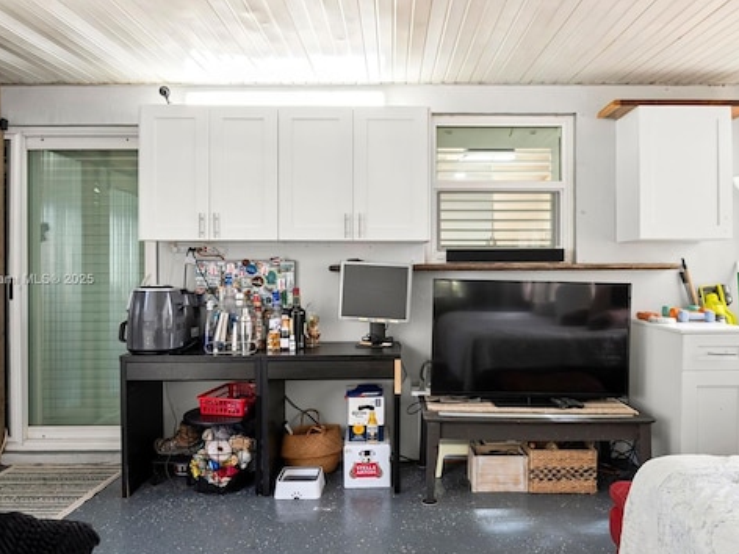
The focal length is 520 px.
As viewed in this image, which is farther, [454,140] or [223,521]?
[454,140]

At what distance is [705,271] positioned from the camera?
10.9 ft

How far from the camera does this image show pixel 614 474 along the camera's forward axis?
120 inches

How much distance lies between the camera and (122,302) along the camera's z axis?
3.53m

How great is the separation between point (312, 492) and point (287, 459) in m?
0.38

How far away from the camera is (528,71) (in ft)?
10.2

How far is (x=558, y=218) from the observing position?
11.1ft

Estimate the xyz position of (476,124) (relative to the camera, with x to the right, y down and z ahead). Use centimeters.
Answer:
(71, -101, 339)

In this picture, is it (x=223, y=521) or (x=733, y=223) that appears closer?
(x=223, y=521)

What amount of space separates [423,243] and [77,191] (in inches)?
90.5

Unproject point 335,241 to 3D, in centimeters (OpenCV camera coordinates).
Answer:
(-20, -22, 320)

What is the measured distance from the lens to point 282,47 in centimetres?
282

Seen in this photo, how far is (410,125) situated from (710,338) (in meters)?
2.02

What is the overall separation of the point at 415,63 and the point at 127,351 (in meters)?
2.42

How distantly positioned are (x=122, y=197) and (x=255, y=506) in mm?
2141

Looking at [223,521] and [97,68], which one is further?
[97,68]

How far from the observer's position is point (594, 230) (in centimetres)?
332

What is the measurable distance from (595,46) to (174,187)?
249 cm

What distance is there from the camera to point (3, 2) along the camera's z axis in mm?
2386

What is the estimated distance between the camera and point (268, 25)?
2.56 m

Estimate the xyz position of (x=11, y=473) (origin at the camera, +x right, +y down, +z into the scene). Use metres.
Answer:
(-2.19, 1.21, 3.29)
